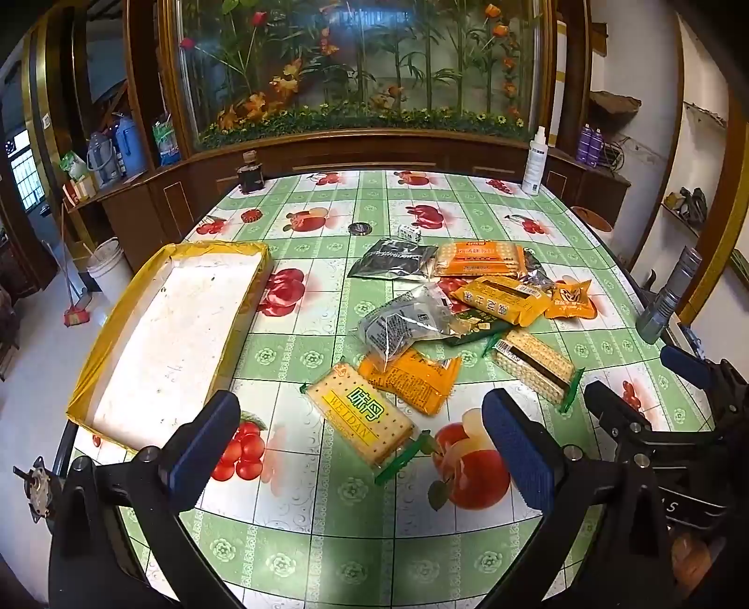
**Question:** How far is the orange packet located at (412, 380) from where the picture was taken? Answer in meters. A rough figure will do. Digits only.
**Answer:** 0.23

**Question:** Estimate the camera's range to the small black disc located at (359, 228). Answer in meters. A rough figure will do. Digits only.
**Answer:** 0.44

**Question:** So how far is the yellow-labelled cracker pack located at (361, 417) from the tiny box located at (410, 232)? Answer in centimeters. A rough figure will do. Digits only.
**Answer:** 28

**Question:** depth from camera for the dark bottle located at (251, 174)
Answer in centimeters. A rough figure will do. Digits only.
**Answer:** 57

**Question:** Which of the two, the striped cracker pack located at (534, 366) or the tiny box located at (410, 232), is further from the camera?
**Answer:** tiny box

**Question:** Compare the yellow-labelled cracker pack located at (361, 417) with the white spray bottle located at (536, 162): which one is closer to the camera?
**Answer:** yellow-labelled cracker pack

